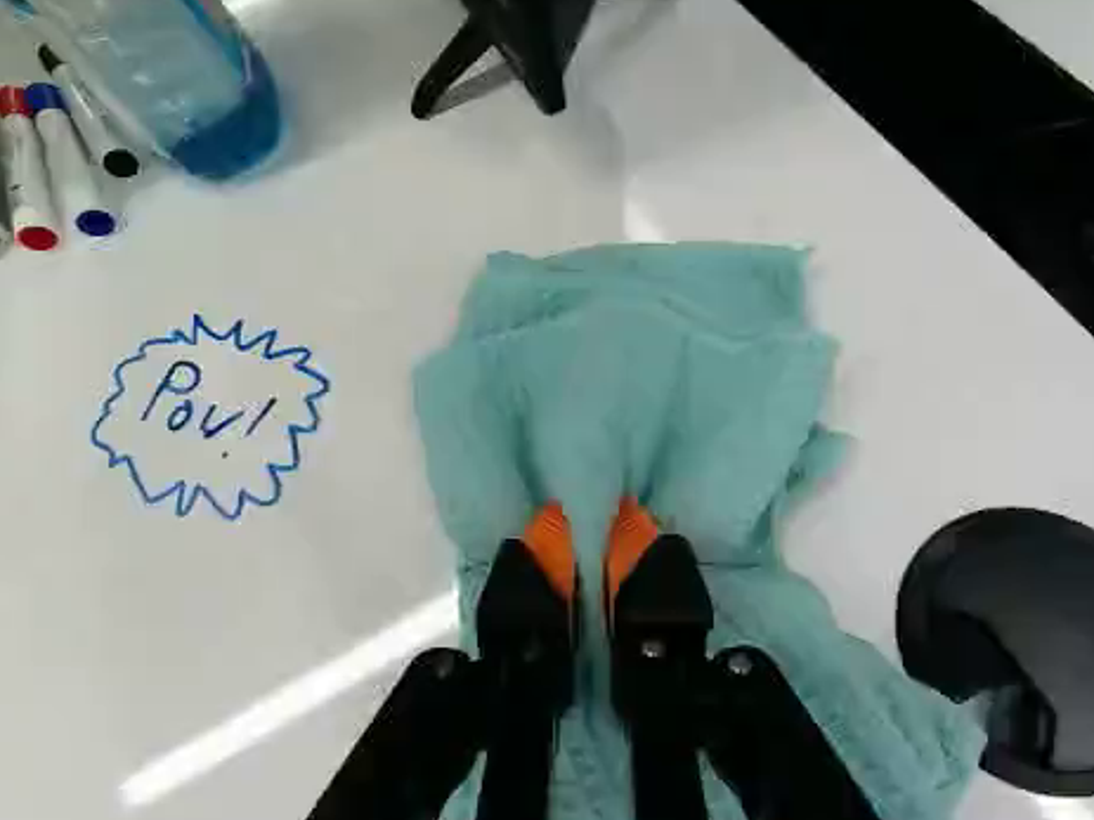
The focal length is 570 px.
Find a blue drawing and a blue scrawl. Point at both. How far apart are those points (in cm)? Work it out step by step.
Blue drawing: pixel (209, 412), depth ≈ 24.7 cm
Blue scrawl: pixel (180, 490), depth ≈ 23.7 cm
Gap across the image ≈ 3.3 cm
Depth gap = 24.7 − 23.7 = 1.0 cm
Straight-line distance = √(gap across the image² + depth gap²) = √(3.3² + 1.0²) = 3.4 cm
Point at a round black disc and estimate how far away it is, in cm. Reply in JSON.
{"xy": [1026, 613], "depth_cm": 18.7}
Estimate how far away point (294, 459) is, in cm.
23.6
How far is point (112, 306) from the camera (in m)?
0.272
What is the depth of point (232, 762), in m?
0.200
